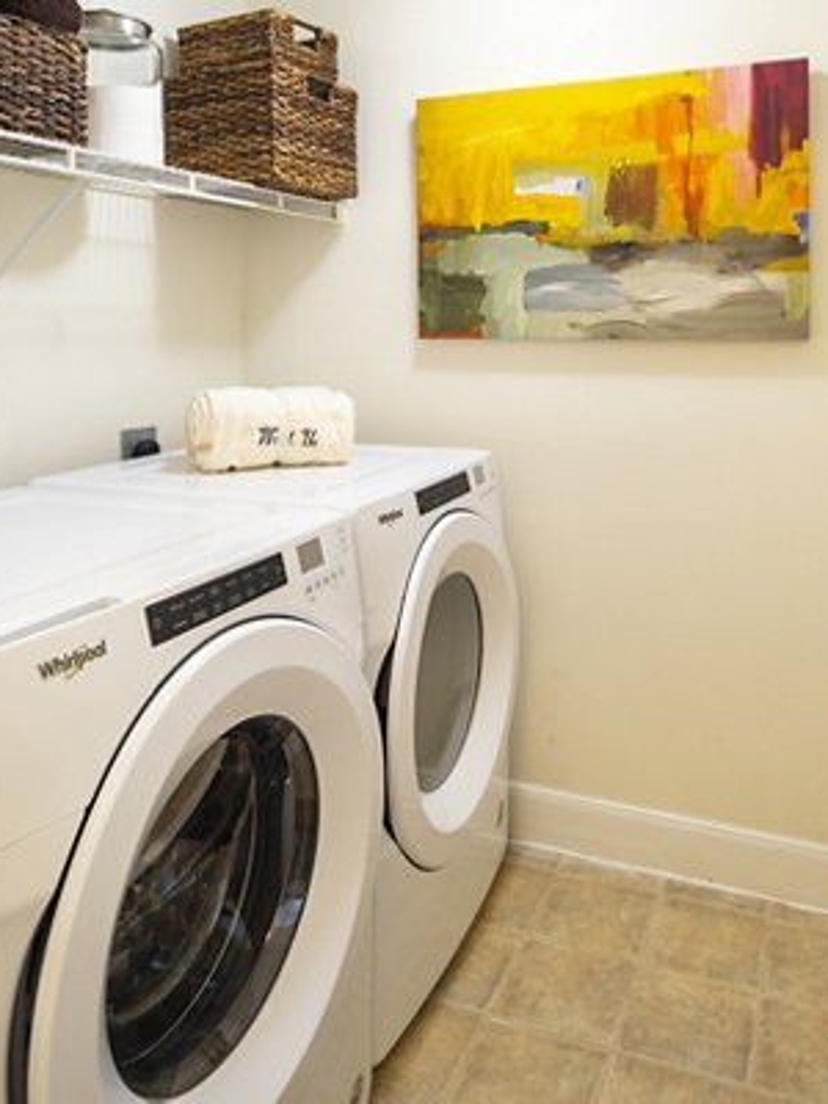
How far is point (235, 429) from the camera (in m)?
1.755
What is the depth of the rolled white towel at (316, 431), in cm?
185.1
